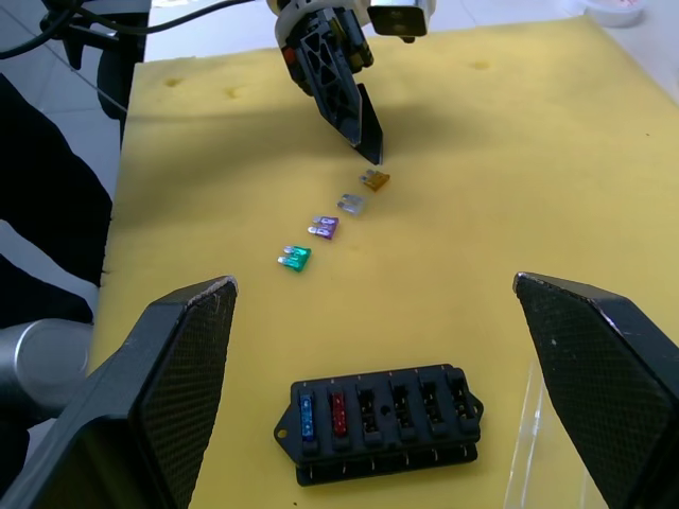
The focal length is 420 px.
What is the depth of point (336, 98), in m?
0.303
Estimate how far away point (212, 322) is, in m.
0.086
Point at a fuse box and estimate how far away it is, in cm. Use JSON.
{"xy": [382, 425], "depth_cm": 19.5}
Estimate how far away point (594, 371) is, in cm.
7.3
